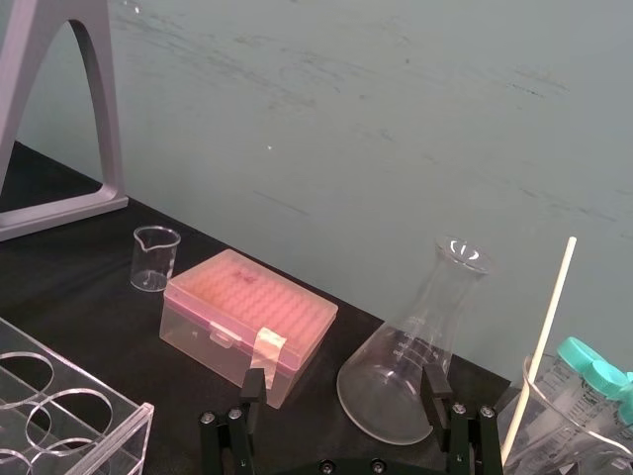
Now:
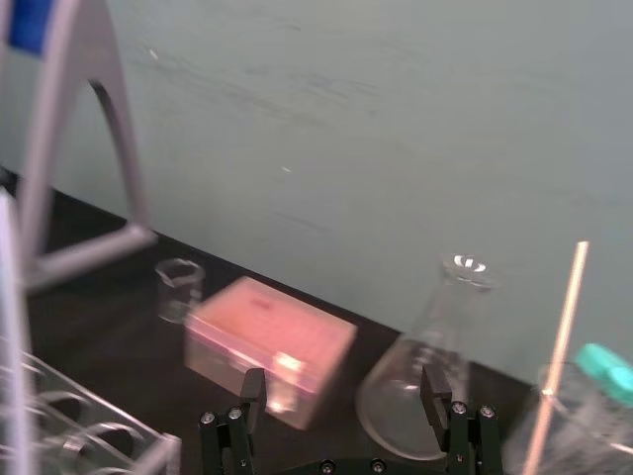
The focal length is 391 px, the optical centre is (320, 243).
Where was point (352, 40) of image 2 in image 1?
[351, 17]
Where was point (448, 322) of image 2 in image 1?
[438, 307]
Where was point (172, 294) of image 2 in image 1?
[148, 262]
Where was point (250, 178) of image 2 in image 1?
[233, 152]
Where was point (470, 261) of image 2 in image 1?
[463, 247]
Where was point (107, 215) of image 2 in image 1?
[78, 174]
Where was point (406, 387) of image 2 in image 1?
[387, 373]
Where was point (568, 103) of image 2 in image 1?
[558, 105]
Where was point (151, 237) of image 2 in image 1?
[126, 202]
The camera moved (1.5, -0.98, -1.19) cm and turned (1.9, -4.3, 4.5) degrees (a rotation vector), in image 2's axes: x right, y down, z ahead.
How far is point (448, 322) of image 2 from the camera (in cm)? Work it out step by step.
In image 1: (438, 307)
Lens distortion: small
With the camera's turn undone = (438, 307) rotated by (-1.9, 4.3, -4.5) degrees = (477, 311)
Parallax in x = 477 - 448 = 29 px
Pixels from centre = 477 - 320 = 157 px
Depth = (focal length * move right - pixels from centre * move ahead) / parallax = (391 * 1.5 - 157 * (-1.19)) / 29 = (586.5 - (-186.83)) / 29 = 773.33 / 29 = 26.7 cm
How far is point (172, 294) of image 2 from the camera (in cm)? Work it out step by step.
In image 1: (148, 262)
Lens distortion: small
With the camera's turn undone = (148, 262) rotated by (-1.9, 4.3, -4.5) degrees = (184, 286)
Parallax in x = 184 - 172 = 12 px
Pixels from centre = 184 - 320 = -136 px
Depth = (focal length * move right - pixels from centre * move ahead) / parallax = (391 * 1.5 - (-136) * (-1.19)) / 12 = (586.5 - 161.84) / 12 = 424.66 / 12 = 35.4 cm
